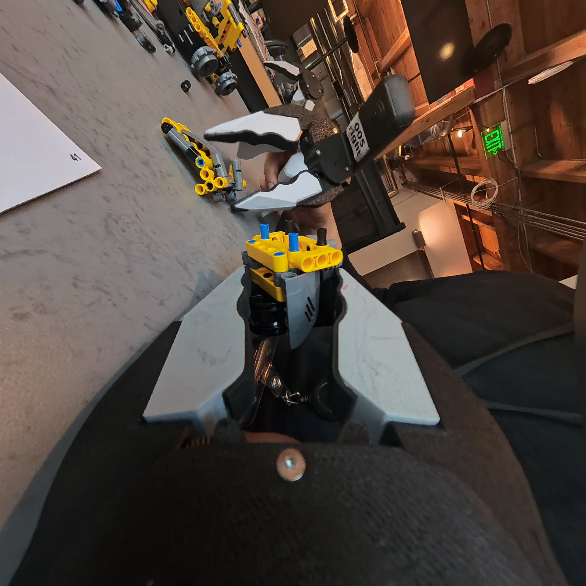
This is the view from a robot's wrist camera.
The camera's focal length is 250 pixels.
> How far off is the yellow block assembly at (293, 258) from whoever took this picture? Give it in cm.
Roughly 11.5 cm.
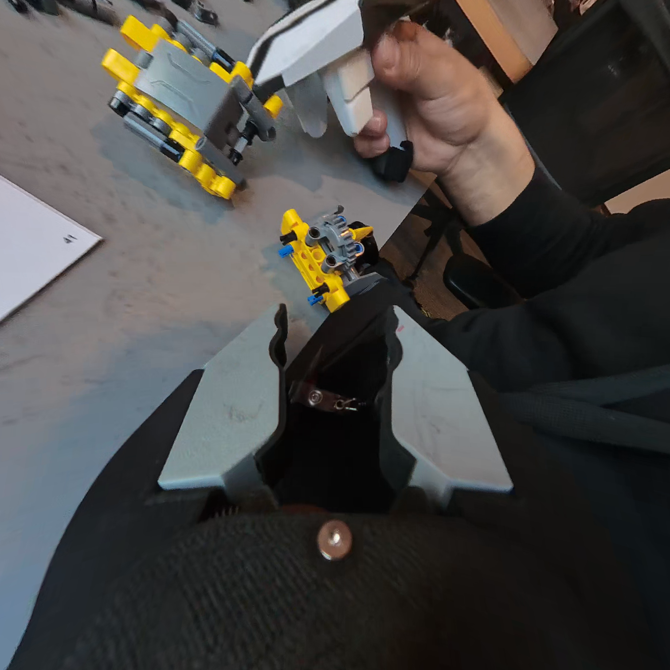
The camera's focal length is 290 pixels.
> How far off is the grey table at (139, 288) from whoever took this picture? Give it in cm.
Roughly 13.2 cm.
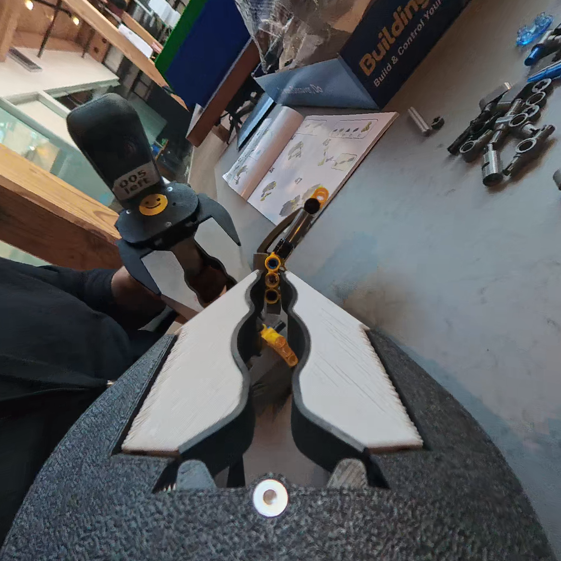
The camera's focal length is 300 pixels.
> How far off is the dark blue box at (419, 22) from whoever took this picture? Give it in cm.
Roughly 25.2 cm.
